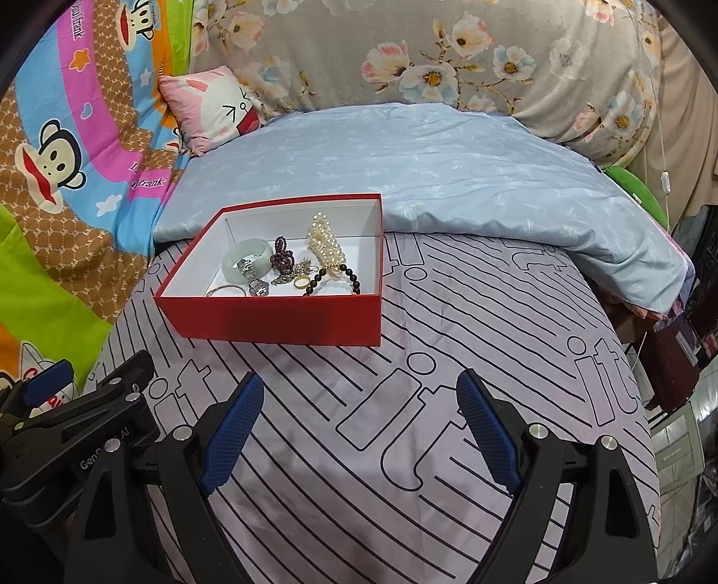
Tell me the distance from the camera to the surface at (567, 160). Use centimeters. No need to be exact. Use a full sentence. The surface at (567, 160) appears at a camera distance of 63 centimeters.
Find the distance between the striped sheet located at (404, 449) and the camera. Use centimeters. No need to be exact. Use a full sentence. The range from the camera to the striped sheet located at (404, 449) is 19 centimeters.
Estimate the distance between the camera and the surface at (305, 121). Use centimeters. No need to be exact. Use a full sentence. The estimated depth of the surface at (305, 121) from the camera is 80 centimeters.
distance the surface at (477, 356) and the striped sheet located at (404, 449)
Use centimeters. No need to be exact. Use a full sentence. The 3D distance between the surface at (477, 356) and the striped sheet located at (404, 449) comes to 11 centimeters.
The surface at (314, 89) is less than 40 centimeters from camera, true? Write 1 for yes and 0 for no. 0
